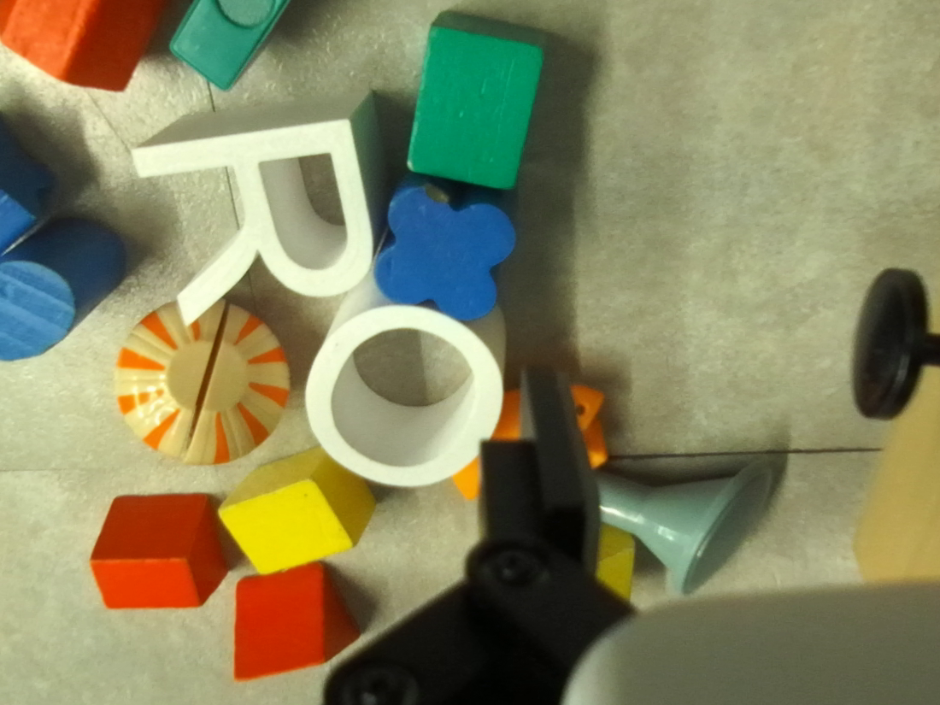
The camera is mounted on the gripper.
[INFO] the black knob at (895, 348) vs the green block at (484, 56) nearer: black knob
